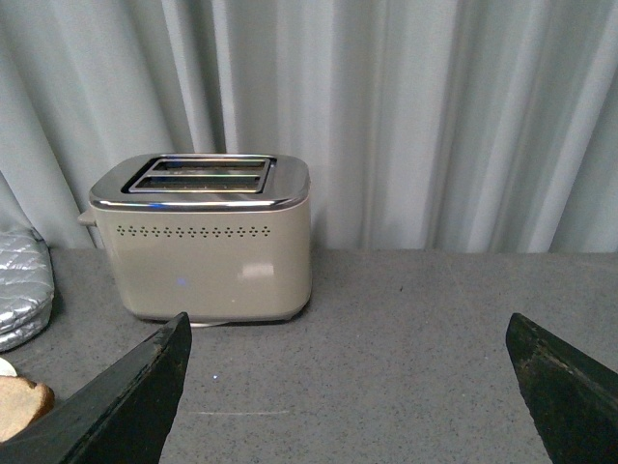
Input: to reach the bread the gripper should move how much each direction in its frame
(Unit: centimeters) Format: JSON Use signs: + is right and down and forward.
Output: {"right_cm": -28.8, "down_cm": 25.8, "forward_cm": 16.8}
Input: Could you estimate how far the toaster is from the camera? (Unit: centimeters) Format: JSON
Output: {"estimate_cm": 41.8}
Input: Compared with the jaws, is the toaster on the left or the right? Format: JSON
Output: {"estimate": "left"}
